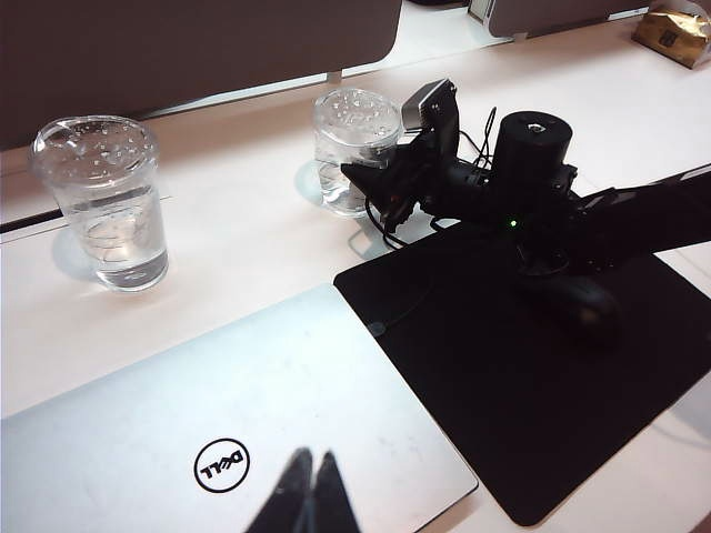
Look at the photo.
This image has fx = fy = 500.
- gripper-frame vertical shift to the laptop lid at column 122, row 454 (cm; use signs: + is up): -22.6
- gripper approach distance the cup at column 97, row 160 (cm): 32.1
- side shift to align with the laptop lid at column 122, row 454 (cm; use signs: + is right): -17.3
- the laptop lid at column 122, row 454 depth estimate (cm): 37.8
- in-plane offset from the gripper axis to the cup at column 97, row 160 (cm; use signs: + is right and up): [-20.3, -3.9]
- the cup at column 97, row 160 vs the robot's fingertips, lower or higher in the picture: higher
